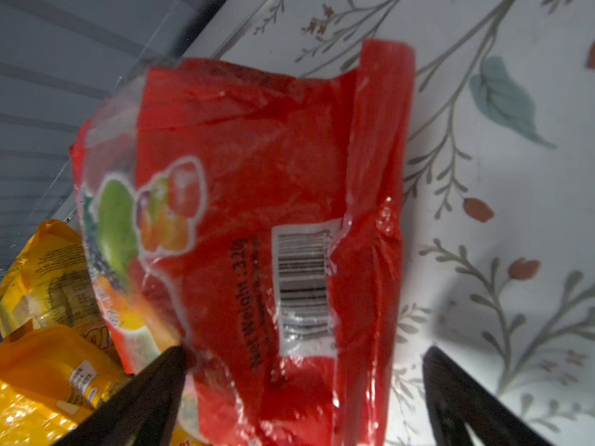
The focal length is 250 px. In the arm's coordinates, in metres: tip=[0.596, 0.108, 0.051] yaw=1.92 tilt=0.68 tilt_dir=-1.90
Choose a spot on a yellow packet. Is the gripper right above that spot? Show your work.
Yellow packet: at (45, 293)
Going straight down, the gripper lands at: (301, 359)
Gap right in the picture ~ -0.257 m
Gap up in the picture ~ -0.018 m (as if seen from straight overhead; perspective puts the point's pixel above the landing spot)
Picture right, in the arm's axes = (cos(yaw), sin(yaw)) = (cos(1.92), sin(1.92)) = (-0.342, 0.940)
Picture up, in the arm's axes = (-sin(yaw), cos(yaw)) = (-0.940, -0.342)
Move = gap right * picture right + gap up * picture up = -0.257 * (-0.342, 0.940) + (-0.018) * (-0.940, -0.342) = (0.105, -0.235) m
Target = tip + move = (0.596, 0.108) + (0.105, -0.235) = (0.701, -0.127) m
Distance to move = sqrt(0.105**2 + (-0.235)**2) = 0.257 m
Lined up (within 0.02 m)? 0.257 >= 0.02, so no
